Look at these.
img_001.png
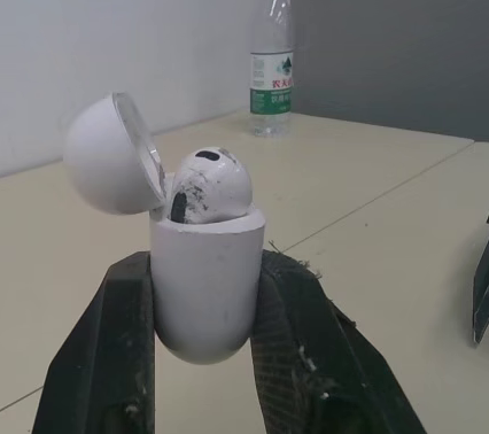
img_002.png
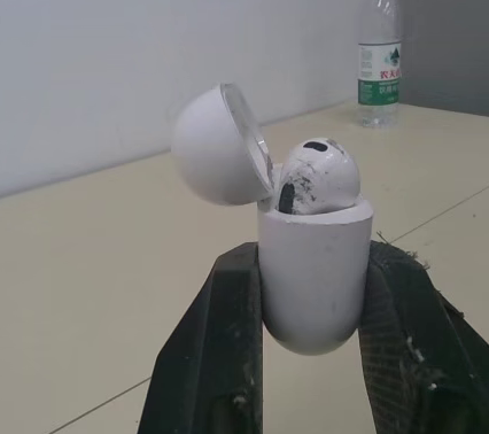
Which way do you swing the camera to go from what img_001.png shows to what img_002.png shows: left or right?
Left.
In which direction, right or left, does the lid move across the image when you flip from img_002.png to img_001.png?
Left.
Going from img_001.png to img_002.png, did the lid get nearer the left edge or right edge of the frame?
Right edge.
